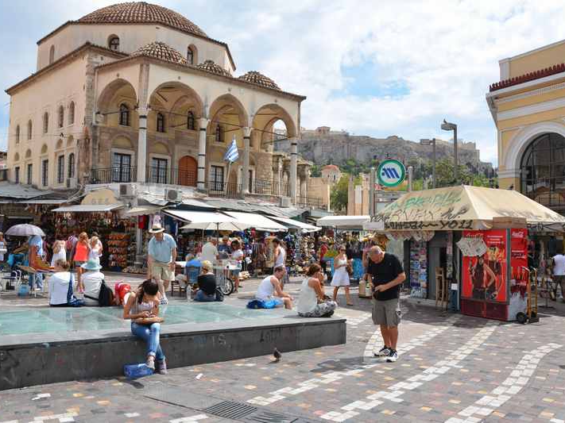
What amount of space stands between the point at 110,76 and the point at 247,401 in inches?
877

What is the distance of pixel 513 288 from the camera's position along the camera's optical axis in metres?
11.1

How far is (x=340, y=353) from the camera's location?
769 cm

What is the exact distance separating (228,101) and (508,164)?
47.0 ft

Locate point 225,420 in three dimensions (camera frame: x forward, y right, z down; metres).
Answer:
(4.71, -0.53, 1.92)

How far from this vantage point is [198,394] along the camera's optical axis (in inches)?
217

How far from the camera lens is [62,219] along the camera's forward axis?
23.4m

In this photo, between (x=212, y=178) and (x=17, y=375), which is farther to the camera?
(x=212, y=178)

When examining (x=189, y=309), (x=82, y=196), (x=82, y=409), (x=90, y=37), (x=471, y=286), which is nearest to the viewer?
(x=82, y=409)

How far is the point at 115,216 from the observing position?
21302 millimetres

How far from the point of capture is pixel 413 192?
1418 cm

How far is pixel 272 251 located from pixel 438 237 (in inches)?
338

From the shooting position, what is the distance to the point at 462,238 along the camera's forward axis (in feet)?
39.1

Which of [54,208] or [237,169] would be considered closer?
[54,208]

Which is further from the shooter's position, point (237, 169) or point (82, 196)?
point (237, 169)

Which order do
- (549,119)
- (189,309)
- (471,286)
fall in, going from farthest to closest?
(549,119) → (471,286) → (189,309)

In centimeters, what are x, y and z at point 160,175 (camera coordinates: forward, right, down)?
(2805, -666, -196)

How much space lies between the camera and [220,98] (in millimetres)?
26549

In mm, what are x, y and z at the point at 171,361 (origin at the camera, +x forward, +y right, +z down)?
(6505, -1413, 1908)

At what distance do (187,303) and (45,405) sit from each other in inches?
206

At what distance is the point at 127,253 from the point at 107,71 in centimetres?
941

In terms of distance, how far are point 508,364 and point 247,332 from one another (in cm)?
368

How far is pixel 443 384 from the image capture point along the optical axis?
608 centimetres
